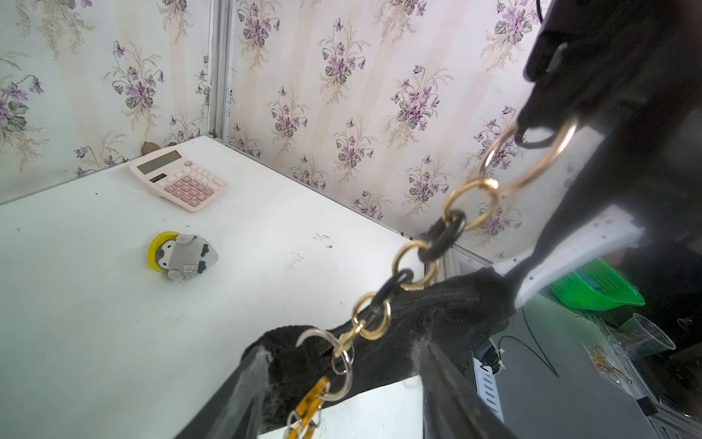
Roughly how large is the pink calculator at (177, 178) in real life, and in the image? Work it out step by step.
Real size ~ 15.2 cm
Edges: (146, 156), (210, 202)
Apparent size = sqrt((210 - 146)**2 + (202 - 156)**2) = 79 px
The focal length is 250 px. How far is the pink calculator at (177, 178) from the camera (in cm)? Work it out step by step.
Depth = focal length * real size / apparent size = 250 * 15.2 / 79 = 48.1 cm
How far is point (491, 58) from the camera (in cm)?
55.1
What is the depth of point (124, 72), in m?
0.492
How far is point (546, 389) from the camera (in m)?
0.482
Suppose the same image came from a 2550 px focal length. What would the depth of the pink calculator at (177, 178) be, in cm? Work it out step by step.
Depth = focal length * real size / apparent size = 2550 * 15.2 / 79 = 490.6 cm
